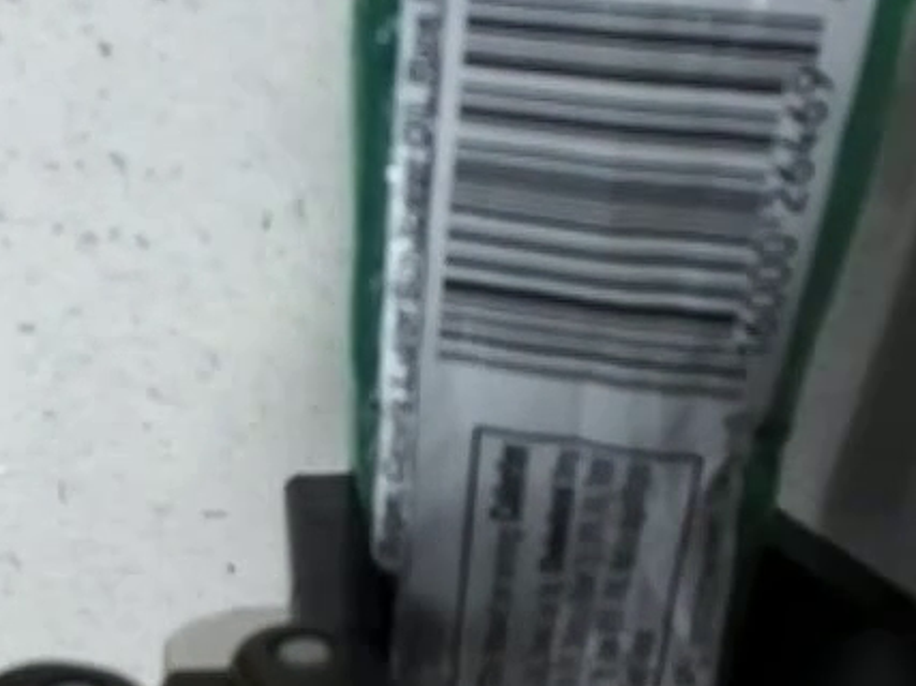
> From this photo, how wide is the barcode? In meters, please.
0.025
